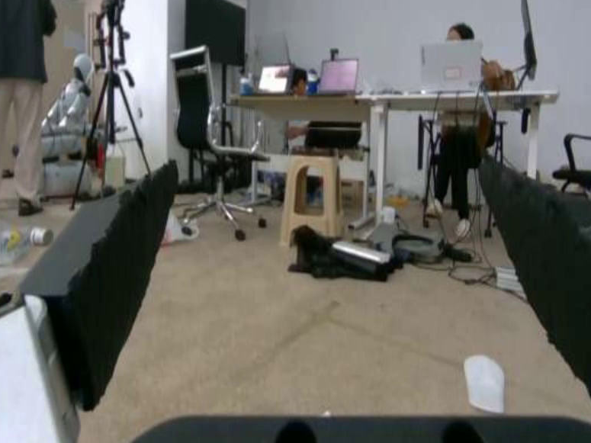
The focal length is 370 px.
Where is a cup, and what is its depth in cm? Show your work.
Pixel: (486, 383)
Opposite edges: (466, 383), (505, 383)
Apparent span = 505 - 466 = 39 px
Actual span: about 11.0 cm
Depth = focal length * actual span / apparent span = 370 * 11.0 / 39 = 104.4 cm
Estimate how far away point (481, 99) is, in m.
2.168
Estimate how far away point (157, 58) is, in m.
3.938
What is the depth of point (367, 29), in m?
4.677
